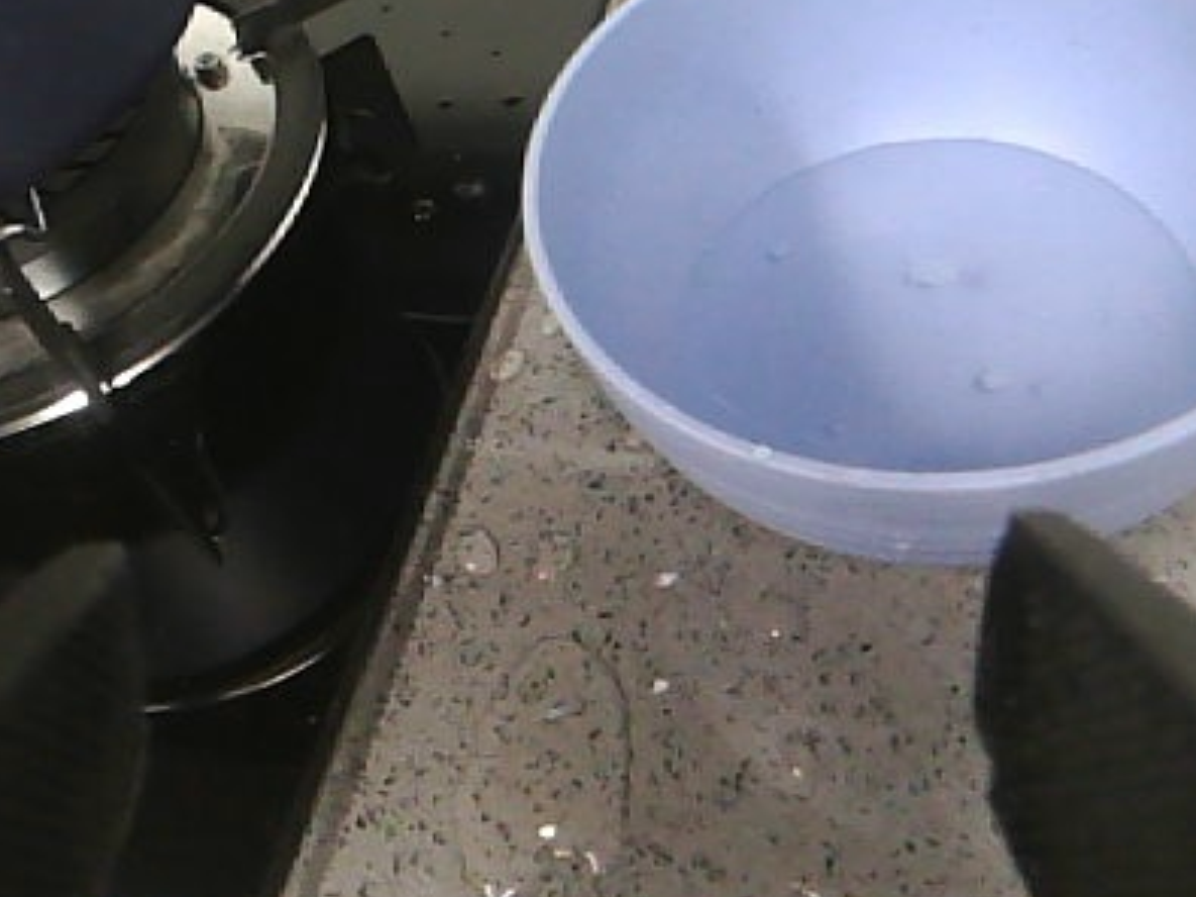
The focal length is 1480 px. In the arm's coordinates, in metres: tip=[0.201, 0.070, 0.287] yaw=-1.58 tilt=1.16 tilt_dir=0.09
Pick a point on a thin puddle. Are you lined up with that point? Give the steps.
Thin puddle: at (967, 280)
Going straight down, the gripper lands: below the picture
Error right in the picture ≈ 0.056 m
Error up in the picture ≈ 0.159 m
Picture right, in the arm's axes = (cos(yaw), sin(yaw)) = (cos(-1.58), sin(-1.58)) = (-0.009, -1.000)
Picture up, in the arm's axes = (-sin(yaw), cos(yaw)) = (1.000, -0.009)
Move = error right × picture right + error up × picture up = 0.056 × (-0.009, -1.000) + 0.159 × (1.000, -0.009) = (0.158, -0.057) m
Goal = tip + move = (0.201, 0.070) + (0.158, -0.057) = (0.359, 0.013) m
Length of the move = √(0.158² + (-0.057)²) = 0.168 m
Lined up (within 0.02 m)? 0.168 ≥ 0.02, so no
